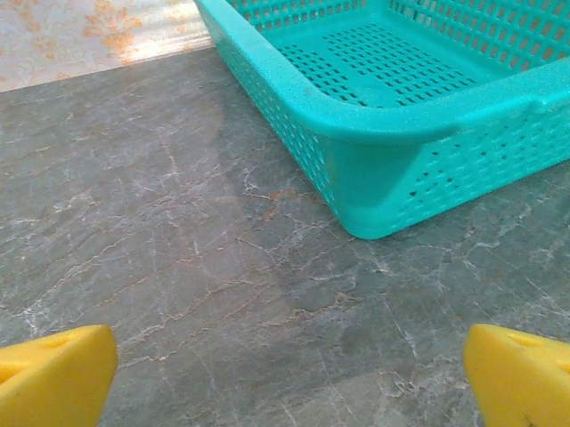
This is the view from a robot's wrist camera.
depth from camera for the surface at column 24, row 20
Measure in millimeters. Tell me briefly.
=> Close to 345 mm.
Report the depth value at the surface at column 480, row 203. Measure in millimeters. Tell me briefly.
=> About 209 mm from the camera.
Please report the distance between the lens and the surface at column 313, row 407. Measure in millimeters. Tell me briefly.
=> Roughly 143 mm from the viewpoint.
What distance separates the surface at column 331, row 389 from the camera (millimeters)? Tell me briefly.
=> 147 mm.
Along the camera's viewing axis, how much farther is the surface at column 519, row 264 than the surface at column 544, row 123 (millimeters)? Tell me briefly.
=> The surface at column 519, row 264 sits 30 mm further back.
